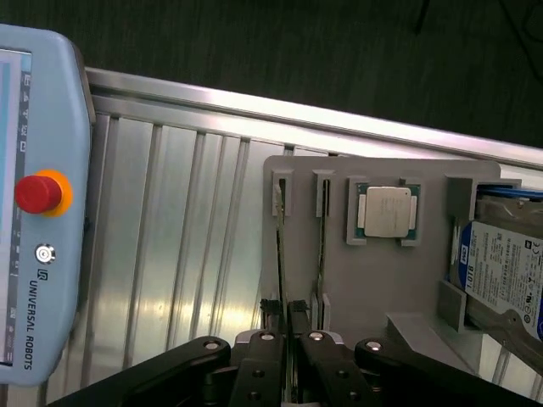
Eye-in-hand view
(1) Please compare pixel (398, 59) and the grey fixture at (407, 287) and say which is nearer to the camera.
Solution: grey fixture at (407, 287)
(2) Under 10 centimeters from the camera, the CPU at (385, 211)? Answer yes or no.
Solution: No
(3) What's the depth to pixel (51, 315) in centimetres? Just the number.
Solution: 27.3
